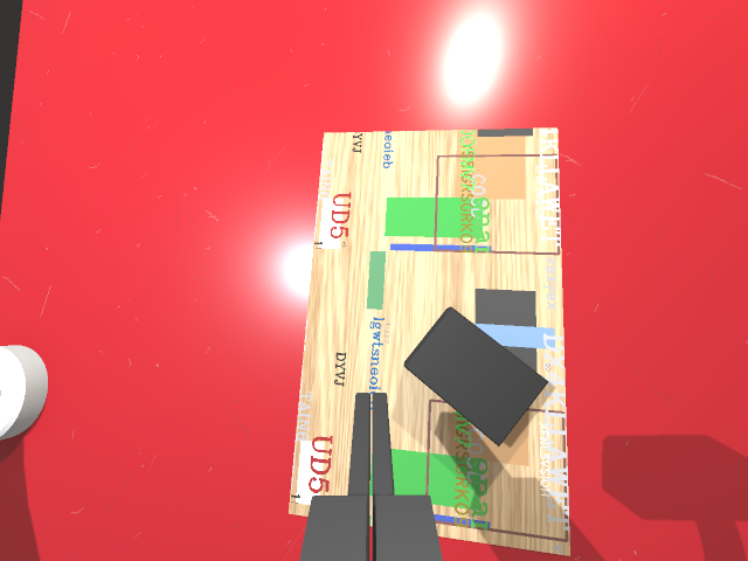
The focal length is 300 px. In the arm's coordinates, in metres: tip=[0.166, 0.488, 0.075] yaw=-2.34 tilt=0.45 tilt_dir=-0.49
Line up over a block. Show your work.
Block: at (475, 375)
Spot straight below the gripper: (386, 376)
Offset right in the image ~ 0.068 m
Offset up in the image ~ 0.007 m
Image right, in the arm's axes = (cos(yaw), sin(yaw)) = (cos(-2.34), sin(-2.34)) = (-0.696, -0.718)
Image up, in the arm's axes = (-sin(yaw), cos(yaw)) = (0.718, -0.696)
Move = offset right * image right + offset up * image up = 0.068 * (-0.696, -0.718) + 0.007 * (0.718, -0.696) = (-0.042, -0.054) m
Goal = tip + move = (0.166, 0.488) + (-0.042, -0.054) = (0.124, 0.434) m
Length of the move = sqrt((-0.042)**2 + (-0.054)**2) = 0.068 m
Lined up already (within 0.02 m)? 0.068 >= 0.02, so no
